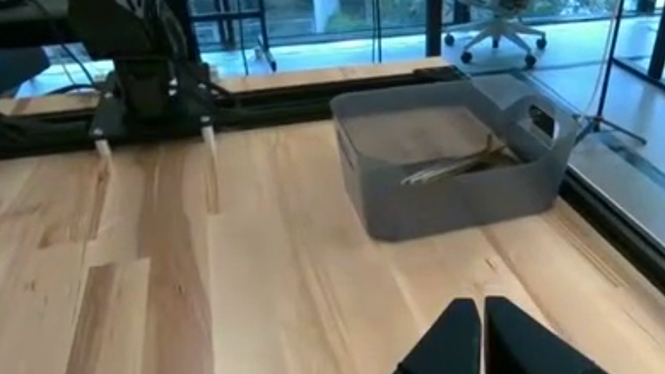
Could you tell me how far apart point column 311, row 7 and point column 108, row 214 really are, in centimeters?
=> 325.4 cm
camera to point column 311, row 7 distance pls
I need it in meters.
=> 3.582 m
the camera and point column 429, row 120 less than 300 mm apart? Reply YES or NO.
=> NO
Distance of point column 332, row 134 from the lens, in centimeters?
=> 64.8 cm
